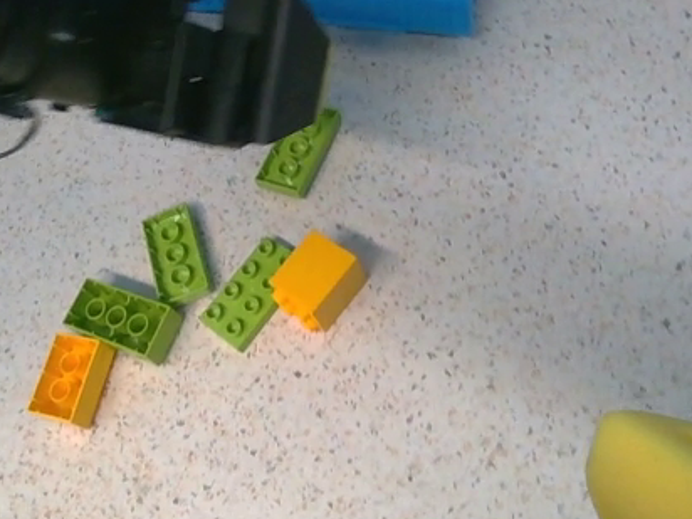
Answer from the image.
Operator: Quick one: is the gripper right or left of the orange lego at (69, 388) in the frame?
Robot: Right.
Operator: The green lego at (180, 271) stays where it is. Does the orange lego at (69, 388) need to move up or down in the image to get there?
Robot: Up.
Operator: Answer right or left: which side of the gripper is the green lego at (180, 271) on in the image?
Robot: Left.
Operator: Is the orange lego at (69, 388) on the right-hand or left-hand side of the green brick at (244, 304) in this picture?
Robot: Left.
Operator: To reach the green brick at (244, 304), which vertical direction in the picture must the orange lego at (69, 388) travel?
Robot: Up.
